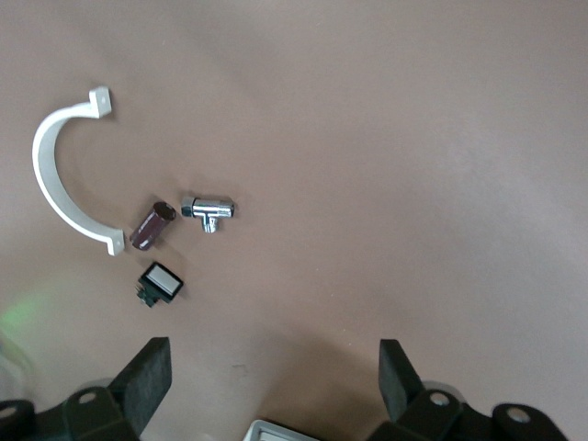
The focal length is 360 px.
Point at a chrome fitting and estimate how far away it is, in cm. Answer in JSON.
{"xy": [209, 209], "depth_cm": 40.2}
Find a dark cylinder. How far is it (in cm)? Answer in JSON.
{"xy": [152, 225], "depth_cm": 41.7}
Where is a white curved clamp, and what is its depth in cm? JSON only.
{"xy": [46, 167], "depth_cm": 41.8}
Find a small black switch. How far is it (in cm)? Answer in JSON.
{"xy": [160, 282], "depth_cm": 45.6}
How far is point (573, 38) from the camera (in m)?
0.31
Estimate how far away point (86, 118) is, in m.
0.40
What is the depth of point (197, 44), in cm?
34.8
